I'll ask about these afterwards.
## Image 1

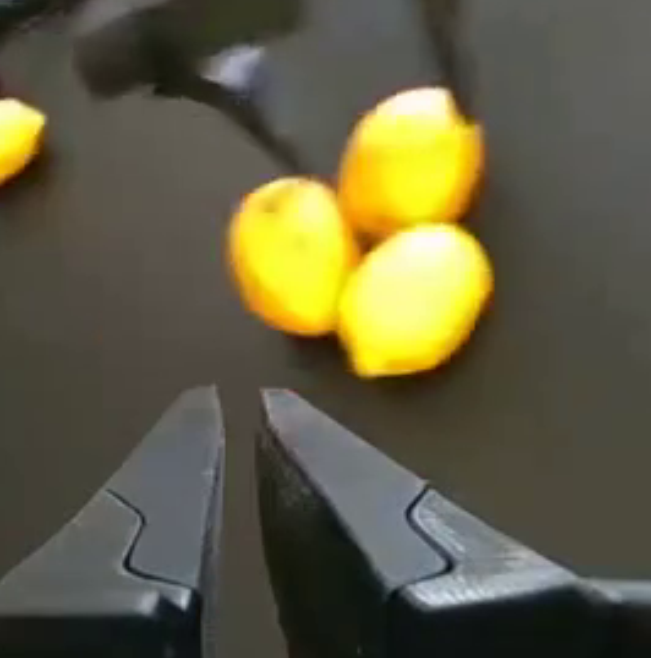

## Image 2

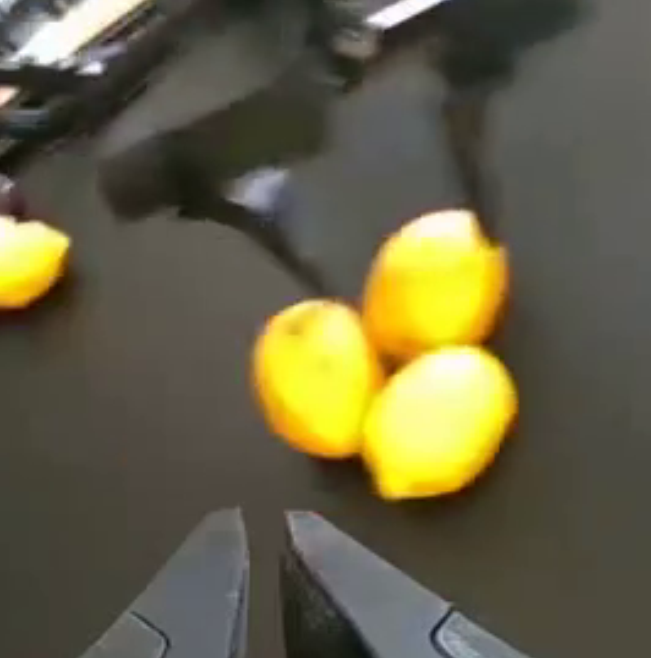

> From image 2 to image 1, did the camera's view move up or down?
Down
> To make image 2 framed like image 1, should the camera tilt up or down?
Down
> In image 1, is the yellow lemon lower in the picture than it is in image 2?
No
